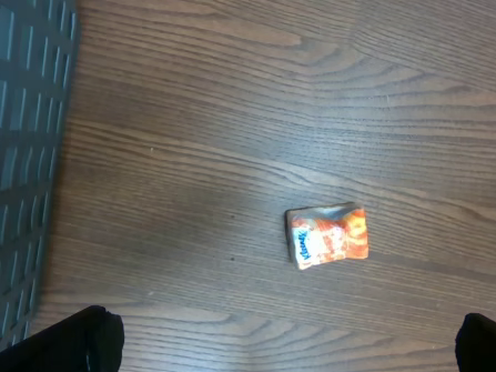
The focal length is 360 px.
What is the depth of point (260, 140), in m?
0.351
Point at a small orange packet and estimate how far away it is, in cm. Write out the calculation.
Pixel: (326, 231)
Edge pixels: (289, 240), (366, 230)
Size in the image = √((366 − 289)² + (240 − 230)²) = 78 px
True size ≈ 7.4 cm
Depth = focal length × true size / size in the image = 360 × 7.4 / 78 = 34.2 cm
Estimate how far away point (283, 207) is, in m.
0.363
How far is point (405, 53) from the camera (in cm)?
36.2
